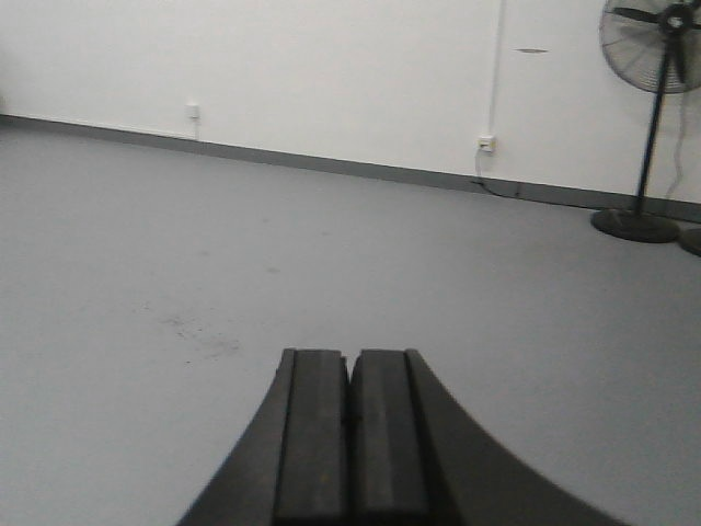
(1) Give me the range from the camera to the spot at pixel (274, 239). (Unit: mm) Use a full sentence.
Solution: The range from the camera to the spot at pixel (274, 239) is 2513 mm.
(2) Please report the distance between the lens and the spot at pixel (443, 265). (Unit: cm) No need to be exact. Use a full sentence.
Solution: In camera coordinates, the spot at pixel (443, 265) has a depth of 228 cm.
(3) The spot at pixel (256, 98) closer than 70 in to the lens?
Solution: no
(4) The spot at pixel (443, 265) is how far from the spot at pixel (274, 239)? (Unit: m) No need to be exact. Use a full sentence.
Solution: The Euclidean distance from the spot at pixel (274, 239) to the spot at pixel (443, 265) measures 0.79 m.
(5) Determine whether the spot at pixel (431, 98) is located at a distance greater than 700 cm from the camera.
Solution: no
